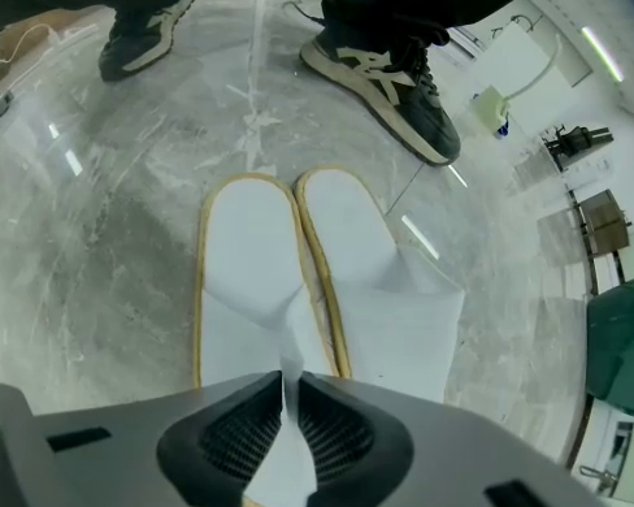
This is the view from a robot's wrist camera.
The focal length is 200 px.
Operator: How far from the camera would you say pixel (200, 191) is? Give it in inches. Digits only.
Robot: 6.0
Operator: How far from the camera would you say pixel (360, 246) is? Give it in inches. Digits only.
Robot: 6.7
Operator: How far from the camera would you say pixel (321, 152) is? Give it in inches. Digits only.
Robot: 8.0
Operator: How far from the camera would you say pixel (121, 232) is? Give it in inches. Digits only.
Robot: 4.8
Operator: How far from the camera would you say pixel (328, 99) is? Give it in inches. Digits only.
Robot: 9.6
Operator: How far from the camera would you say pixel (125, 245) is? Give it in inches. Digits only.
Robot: 4.7
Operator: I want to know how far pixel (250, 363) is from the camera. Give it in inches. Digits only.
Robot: 4.8
